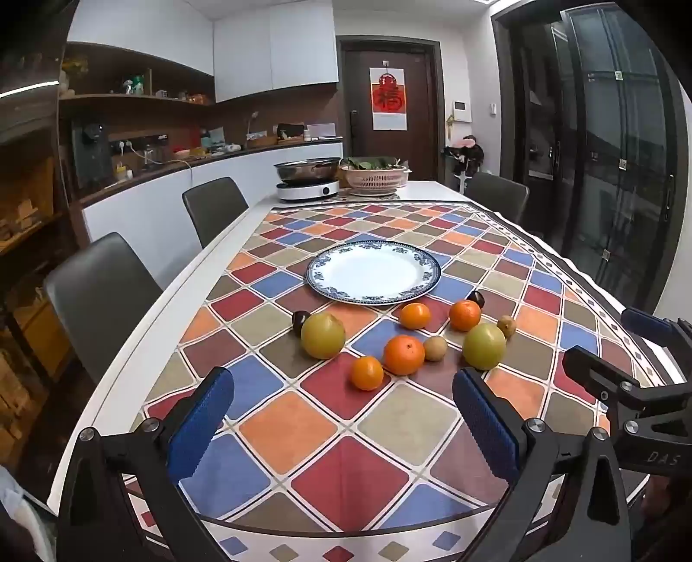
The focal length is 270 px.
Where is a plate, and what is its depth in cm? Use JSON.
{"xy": [366, 272], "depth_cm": 44.2}
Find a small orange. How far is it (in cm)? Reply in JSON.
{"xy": [405, 354], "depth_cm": 24.3}
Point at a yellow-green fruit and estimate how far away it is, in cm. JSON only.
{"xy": [323, 334], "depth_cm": 26.5}
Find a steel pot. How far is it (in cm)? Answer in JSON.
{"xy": [311, 170], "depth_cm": 87.7}
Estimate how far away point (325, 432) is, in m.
0.209
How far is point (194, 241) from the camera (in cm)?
131.3
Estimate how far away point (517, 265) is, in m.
0.448
